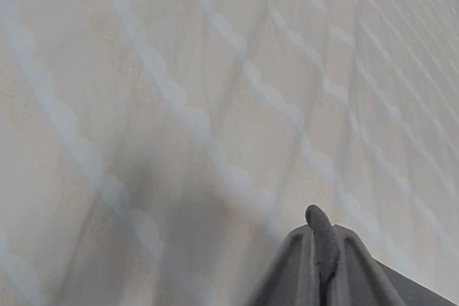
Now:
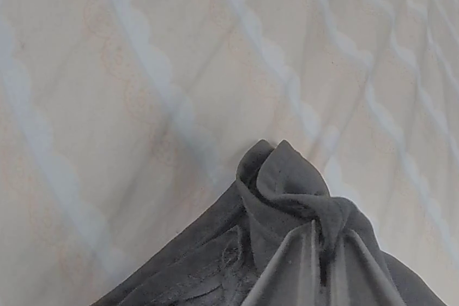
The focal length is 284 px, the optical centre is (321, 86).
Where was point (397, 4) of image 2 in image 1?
[309, 96]
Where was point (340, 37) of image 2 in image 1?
[233, 173]
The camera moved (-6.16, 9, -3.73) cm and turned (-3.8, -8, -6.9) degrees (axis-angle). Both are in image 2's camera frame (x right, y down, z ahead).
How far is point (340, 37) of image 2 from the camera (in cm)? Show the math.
Same point in image 1: (233, 173)
Lens distortion: small
Corrected for the turn = (233, 173) rotated by (3.8, 8, 6.9) degrees = (268, 142)
Parallax in y = 142 - 37 = 105 px
Pixels from centre = 142 - 86 = 56 px
Depth = (focal length * move down - pixels from centre * move ahead) / parallax = (284 * 9 - 56 * (-3.73)) / 105 = (2556 - (-208.88)) / 105 = 2764.88 / 105 = 26.3 cm
